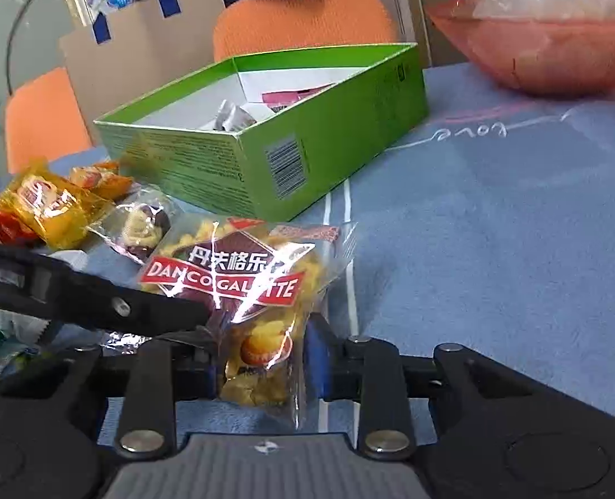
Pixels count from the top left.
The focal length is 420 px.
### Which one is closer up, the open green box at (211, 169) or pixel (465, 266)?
Pixel (465, 266) is nearer.

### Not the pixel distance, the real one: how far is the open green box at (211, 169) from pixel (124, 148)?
Roughly 15.5 centimeters.

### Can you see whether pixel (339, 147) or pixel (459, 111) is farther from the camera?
It would be pixel (459, 111).

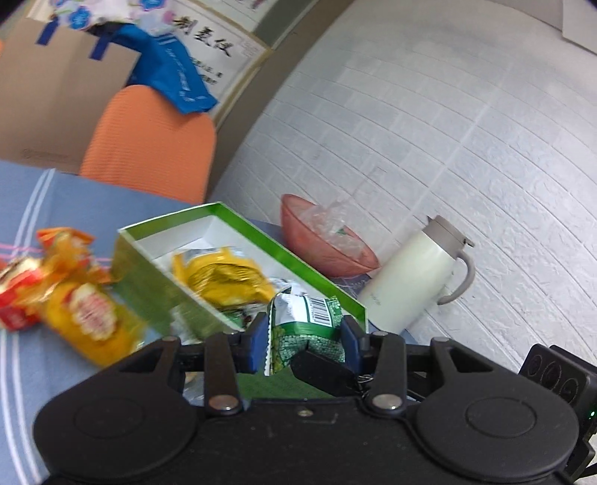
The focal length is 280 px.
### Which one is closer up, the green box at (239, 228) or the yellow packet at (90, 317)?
The yellow packet is nearer.

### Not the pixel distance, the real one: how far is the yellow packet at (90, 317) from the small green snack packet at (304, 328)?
Roughly 14.1 centimeters.

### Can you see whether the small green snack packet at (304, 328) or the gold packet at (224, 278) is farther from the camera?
It would be the gold packet.

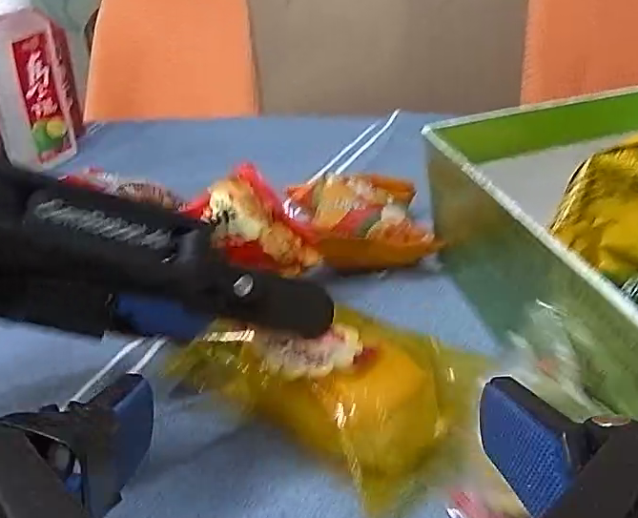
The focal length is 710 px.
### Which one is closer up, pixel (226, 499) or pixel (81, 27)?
Pixel (226, 499) is nearer.

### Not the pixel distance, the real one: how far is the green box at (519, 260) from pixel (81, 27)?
Roughly 141.3 centimeters.

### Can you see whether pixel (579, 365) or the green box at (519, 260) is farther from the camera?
It would be the green box at (519, 260).

